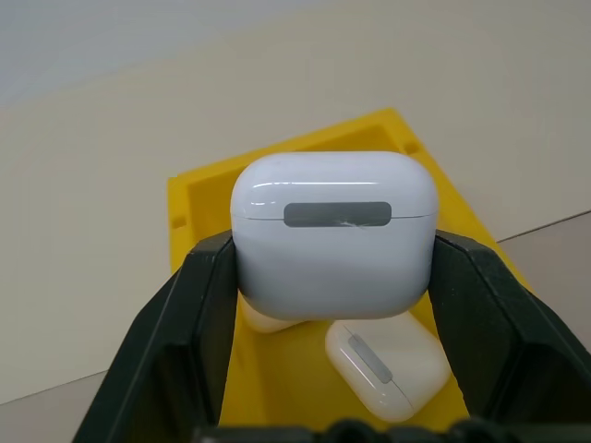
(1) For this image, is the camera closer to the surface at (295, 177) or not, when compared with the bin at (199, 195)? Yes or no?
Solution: yes
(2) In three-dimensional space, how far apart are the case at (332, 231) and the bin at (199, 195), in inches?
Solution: roughly 4.6 in
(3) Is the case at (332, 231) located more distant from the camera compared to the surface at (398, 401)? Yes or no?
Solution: no
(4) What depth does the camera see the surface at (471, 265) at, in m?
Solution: roughly 0.073 m
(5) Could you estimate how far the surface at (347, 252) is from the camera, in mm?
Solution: roughly 83 mm
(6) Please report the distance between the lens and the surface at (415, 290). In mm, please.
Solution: roughly 86 mm
